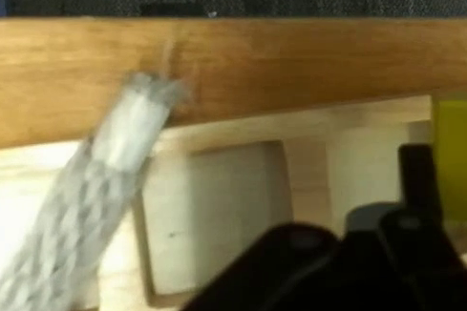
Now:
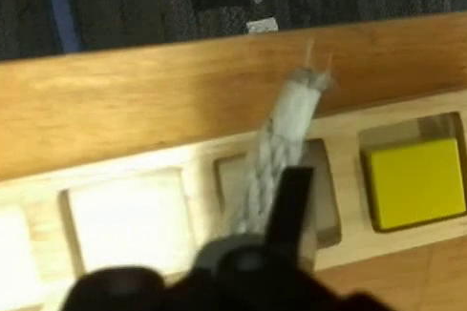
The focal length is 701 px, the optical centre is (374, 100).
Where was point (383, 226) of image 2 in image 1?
hidden
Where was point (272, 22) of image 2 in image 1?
hidden
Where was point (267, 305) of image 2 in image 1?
on the gripper
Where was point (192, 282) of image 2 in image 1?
on the gripper
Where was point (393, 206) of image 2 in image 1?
hidden
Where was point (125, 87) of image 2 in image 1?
out of view
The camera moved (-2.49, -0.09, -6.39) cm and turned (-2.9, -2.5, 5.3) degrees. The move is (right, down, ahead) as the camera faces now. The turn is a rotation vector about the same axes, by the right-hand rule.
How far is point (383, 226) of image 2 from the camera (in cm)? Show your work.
Match in image 1: hidden, so can't triangulate
Estimated depth ≈ 24.8 cm
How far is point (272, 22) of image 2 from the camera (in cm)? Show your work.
Match in image 1: hidden, so can't triangulate
Estimated depth ≈ 113.5 cm
